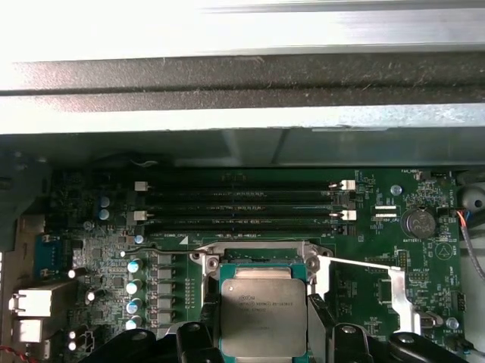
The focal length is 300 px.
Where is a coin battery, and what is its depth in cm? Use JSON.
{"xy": [417, 221], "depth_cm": 21.0}
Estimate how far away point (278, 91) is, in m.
0.07
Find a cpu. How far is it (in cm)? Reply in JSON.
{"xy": [263, 310], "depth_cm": 14.5}
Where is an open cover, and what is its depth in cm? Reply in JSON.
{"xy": [394, 290], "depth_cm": 16.4}
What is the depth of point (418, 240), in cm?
21.5
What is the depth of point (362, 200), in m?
0.22
